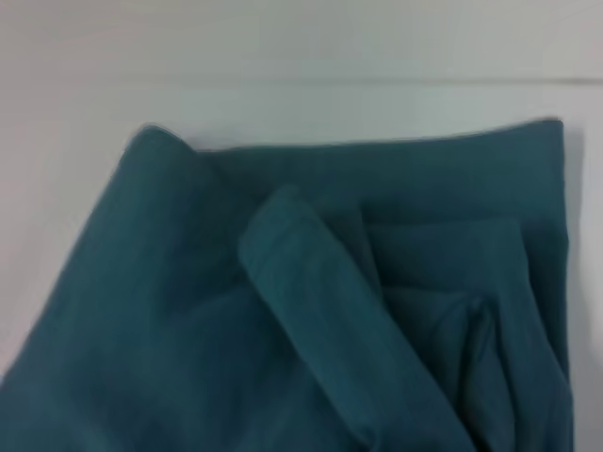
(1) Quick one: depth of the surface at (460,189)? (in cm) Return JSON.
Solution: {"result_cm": 27.2}
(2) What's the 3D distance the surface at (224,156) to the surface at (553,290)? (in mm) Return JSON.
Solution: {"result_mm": 188}
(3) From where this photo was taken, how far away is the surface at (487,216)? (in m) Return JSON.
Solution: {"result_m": 0.260}
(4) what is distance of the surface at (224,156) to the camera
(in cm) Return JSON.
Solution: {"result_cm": 32.9}
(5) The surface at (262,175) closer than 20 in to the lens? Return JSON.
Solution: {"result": true}
